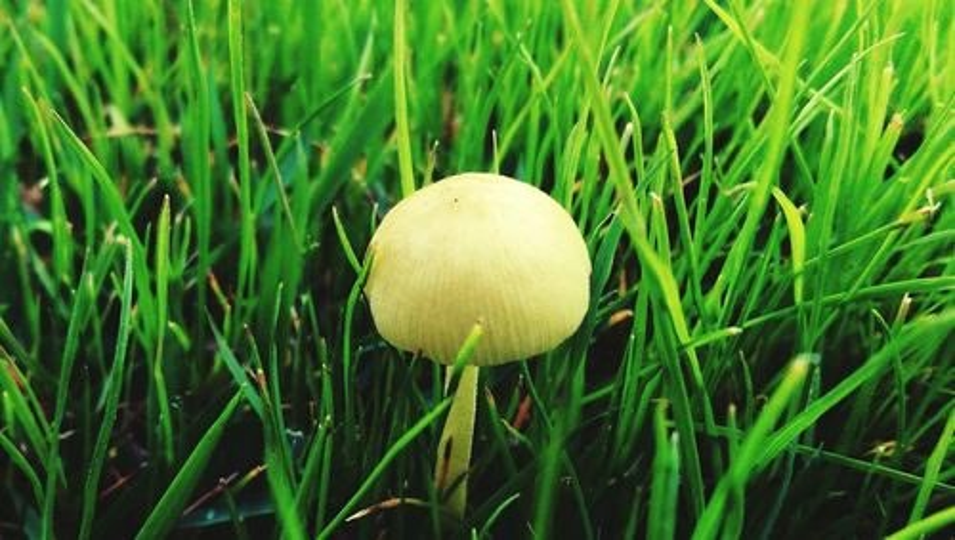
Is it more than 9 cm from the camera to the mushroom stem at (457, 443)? Yes.
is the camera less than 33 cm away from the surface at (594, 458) Yes.
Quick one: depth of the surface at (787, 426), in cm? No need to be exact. 16 cm.
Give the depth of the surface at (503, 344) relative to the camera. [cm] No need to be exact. 15 cm.
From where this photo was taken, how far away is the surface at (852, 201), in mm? 183 mm.
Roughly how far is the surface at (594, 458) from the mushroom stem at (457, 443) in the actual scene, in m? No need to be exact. 0.02 m.
